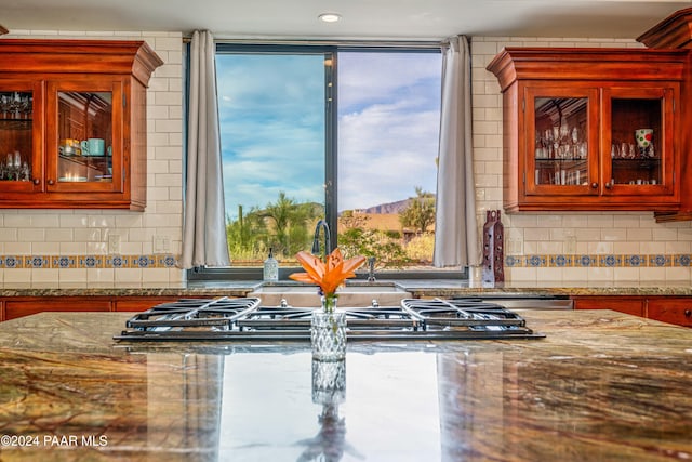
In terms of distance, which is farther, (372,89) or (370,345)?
(372,89)

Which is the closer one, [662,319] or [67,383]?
[67,383]

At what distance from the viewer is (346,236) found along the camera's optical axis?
155 inches

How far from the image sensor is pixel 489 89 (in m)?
3.83

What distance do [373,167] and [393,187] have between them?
0.19m

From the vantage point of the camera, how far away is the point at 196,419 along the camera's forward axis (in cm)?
82

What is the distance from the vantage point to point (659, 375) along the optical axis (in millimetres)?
1068

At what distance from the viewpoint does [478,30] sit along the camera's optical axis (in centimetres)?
372

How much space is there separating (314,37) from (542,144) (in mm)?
1600

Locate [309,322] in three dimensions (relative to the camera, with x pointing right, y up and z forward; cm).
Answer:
(-10, -24, 155)

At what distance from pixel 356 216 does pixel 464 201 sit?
72 cm

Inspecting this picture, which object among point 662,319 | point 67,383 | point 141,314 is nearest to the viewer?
point 67,383

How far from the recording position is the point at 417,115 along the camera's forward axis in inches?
156

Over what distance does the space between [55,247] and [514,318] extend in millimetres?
3106

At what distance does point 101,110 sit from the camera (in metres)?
3.38

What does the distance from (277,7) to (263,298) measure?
5.39 ft

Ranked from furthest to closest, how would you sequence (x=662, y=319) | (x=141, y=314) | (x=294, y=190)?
(x=294, y=190) > (x=662, y=319) > (x=141, y=314)

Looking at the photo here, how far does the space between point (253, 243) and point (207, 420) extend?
3.13m

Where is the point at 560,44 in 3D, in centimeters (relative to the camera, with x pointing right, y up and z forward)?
(140, 122, 385)

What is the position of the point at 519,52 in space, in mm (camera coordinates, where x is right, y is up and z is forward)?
(1004, 1032, 3406)

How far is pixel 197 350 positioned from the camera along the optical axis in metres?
1.32

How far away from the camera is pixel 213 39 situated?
12.5ft
